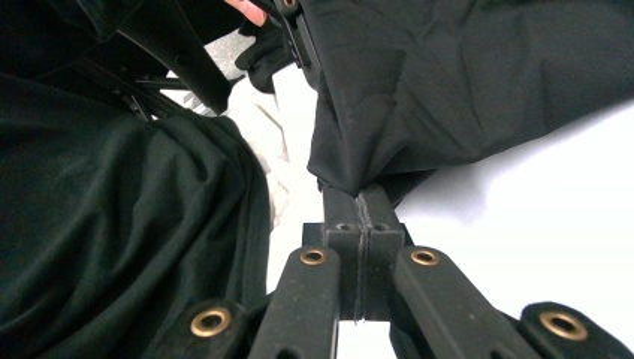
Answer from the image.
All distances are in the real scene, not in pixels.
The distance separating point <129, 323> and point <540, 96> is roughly 32 cm.
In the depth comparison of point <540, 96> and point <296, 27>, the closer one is point <540, 96>.
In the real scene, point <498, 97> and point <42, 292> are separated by 32 cm, point to point.
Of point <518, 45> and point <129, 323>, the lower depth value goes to point <518, 45>.
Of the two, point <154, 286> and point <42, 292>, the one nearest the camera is point <42, 292>.
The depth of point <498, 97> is 15 cm.
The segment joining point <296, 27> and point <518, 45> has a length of 12 cm.
